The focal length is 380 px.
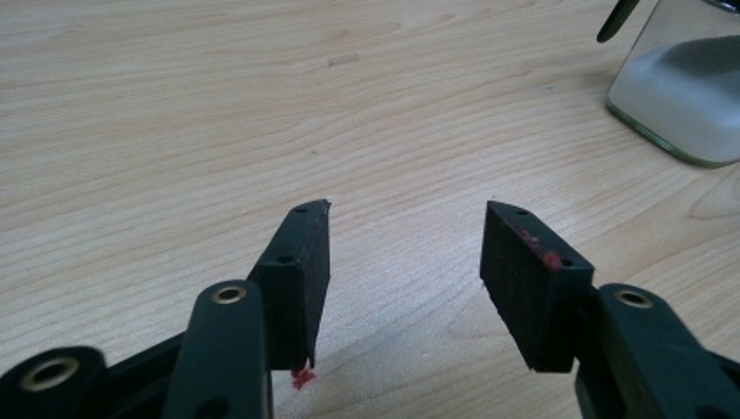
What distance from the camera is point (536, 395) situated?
0.115m

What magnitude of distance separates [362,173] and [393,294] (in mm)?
63

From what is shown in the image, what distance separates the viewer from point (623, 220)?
0.536 ft

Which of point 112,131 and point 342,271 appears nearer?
point 342,271

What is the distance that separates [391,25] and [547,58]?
11.3 centimetres

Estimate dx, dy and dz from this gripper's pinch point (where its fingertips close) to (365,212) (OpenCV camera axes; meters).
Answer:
(-0.012, -0.007, 0.047)

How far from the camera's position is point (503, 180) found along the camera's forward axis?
0.177 m

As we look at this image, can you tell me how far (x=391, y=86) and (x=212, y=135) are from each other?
4.18 inches

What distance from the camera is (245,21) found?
0.906 feet

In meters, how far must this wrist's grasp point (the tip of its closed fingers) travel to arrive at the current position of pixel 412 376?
0.045

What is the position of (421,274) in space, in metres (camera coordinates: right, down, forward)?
(0.019, 0.024, 0.142)

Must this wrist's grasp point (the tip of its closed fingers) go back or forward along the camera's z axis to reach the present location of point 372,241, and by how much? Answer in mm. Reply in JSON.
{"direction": "forward", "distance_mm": 38}

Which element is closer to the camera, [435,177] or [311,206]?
[311,206]

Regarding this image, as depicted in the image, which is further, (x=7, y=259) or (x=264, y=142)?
(x=264, y=142)

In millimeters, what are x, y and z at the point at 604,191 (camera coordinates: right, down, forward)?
(109, -9, 175)

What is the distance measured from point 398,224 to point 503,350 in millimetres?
61

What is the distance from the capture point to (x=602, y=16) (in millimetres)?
312

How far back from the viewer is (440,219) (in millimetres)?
160

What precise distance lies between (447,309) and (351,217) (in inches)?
2.12

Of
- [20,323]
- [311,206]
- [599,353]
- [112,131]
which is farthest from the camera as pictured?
[112,131]

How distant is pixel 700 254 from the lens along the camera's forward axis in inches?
6.03

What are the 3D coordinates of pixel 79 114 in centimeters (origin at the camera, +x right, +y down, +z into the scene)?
(-15.2, -5.0, 19.6)

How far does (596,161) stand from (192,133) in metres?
0.203

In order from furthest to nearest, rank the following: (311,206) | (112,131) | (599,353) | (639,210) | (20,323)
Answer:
(112,131), (639,210), (20,323), (311,206), (599,353)

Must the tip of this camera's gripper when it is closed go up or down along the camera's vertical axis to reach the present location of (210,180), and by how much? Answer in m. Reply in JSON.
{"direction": "up", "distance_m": 0.021}

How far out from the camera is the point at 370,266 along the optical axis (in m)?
0.143

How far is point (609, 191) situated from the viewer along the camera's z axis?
17.6 cm
